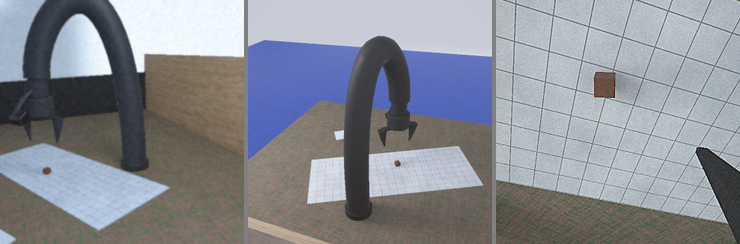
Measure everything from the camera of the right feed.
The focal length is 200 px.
What is the lateral distance, with direction, from the gripper tips to the block? Give it in mm. Number only. Positive means right.
3
Tool tip moves 160 mm along its heading. Still short of the block afterwards? Reply YES or NO.
NO
